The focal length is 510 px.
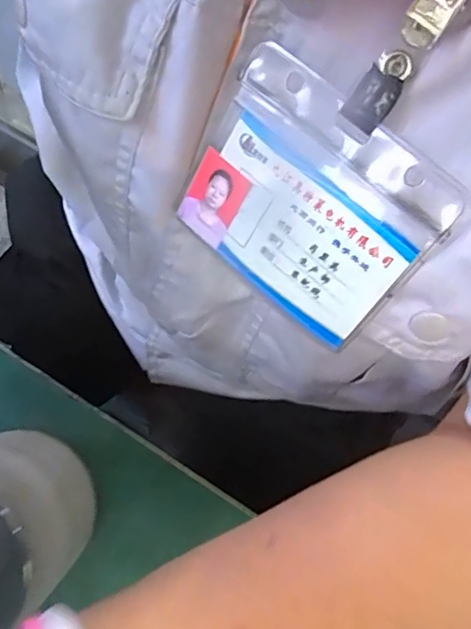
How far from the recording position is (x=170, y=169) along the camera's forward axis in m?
0.22

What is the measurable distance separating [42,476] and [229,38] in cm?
21.2

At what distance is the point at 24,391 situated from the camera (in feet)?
1.06

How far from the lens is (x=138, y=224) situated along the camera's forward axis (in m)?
0.25

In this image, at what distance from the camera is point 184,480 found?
1.064 ft

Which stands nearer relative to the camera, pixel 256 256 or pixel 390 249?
pixel 390 249

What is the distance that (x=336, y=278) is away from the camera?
0.20 m

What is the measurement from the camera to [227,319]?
0.29 meters

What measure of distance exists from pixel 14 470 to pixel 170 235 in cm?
13.7

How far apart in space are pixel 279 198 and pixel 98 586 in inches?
9.31

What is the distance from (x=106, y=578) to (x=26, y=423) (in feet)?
0.34

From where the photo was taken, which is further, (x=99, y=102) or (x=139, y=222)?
(x=139, y=222)

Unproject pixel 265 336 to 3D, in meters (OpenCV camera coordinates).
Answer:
(0.016, 0.012, 0.278)

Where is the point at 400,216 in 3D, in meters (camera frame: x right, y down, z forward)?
(0.056, -0.033, 0.179)

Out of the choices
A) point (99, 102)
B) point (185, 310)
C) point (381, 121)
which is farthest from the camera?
point (185, 310)

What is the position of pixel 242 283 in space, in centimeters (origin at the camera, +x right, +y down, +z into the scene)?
(0.3, -1.5, 25.9)

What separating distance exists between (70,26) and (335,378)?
0.19m

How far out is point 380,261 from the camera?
185mm

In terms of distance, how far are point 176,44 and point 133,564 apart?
27.2cm

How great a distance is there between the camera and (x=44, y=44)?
0.20 meters

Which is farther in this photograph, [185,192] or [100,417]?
[100,417]

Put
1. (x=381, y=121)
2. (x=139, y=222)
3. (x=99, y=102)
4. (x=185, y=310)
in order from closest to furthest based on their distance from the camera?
(x=381, y=121) < (x=99, y=102) < (x=139, y=222) < (x=185, y=310)

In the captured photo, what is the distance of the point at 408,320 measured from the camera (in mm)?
193
